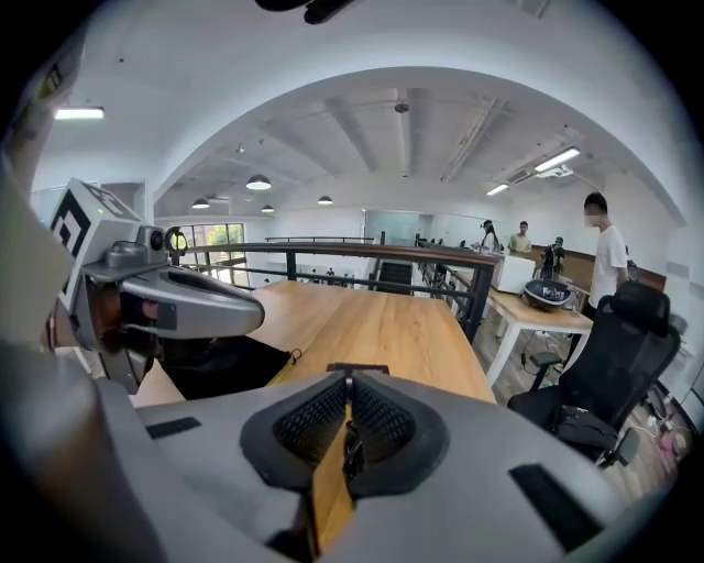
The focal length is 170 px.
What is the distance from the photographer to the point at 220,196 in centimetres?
402.7

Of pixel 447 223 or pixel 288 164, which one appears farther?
pixel 447 223

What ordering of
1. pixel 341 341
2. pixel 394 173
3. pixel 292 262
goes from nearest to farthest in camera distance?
pixel 341 341
pixel 292 262
pixel 394 173

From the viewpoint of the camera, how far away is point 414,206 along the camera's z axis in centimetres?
520.6

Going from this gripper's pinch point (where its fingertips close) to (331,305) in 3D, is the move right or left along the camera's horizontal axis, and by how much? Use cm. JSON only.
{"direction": "left", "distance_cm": 8.0}

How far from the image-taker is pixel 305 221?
20.477 ft

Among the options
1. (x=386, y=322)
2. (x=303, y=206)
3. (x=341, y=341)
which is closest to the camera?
(x=341, y=341)

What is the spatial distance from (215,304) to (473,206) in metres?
6.746

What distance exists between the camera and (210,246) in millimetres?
1374

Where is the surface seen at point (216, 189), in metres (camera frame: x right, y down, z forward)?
(-4.155, -2.981, 3.799)

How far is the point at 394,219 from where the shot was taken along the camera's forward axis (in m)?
5.722

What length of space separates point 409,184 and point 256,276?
5.878 metres

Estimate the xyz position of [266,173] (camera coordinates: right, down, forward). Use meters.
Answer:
(-2.657, -3.553, 4.248)

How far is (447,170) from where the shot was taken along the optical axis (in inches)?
159.52

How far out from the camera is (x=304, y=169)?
14.936 ft

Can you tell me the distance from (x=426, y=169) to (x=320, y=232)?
441.4cm

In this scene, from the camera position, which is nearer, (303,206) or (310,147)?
(310,147)

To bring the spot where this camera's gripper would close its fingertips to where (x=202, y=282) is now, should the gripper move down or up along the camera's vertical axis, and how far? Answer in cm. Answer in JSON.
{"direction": "up", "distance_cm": 5.7}

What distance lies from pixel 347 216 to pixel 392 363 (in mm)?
6177

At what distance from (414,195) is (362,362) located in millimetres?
6109

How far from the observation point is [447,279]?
2.092m

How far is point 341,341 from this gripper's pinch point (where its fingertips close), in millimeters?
377

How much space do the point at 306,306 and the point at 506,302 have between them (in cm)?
114.0

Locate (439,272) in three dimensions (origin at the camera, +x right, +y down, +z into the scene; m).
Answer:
(1.320, -0.222, 2.327)

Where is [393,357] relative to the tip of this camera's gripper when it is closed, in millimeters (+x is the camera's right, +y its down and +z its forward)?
(113, 130, 295)

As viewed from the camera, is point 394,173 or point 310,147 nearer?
point 310,147

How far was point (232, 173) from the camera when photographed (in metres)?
3.821
